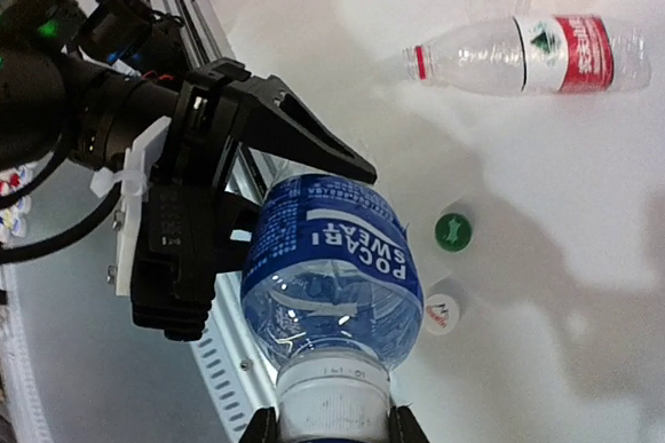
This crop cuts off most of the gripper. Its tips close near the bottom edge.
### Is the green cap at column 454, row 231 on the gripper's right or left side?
right

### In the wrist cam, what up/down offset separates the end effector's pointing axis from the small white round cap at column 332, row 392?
up 1.5 cm

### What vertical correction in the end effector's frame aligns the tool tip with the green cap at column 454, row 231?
down 4.1 cm

